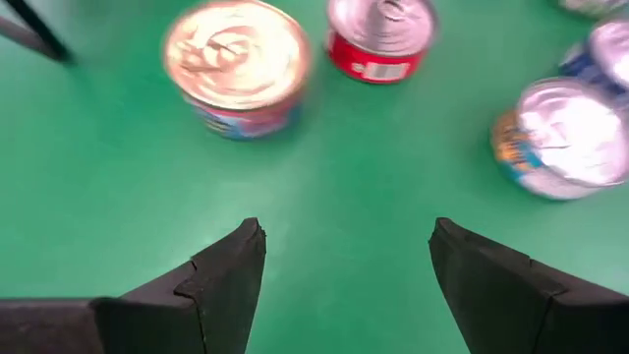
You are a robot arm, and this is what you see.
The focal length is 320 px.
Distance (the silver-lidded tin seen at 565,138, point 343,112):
15.4 centimetres
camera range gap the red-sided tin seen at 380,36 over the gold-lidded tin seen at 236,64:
4.2 centimetres
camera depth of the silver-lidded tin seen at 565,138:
21.6 centimetres
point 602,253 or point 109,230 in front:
point 109,230
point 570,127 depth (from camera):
22.0 centimetres
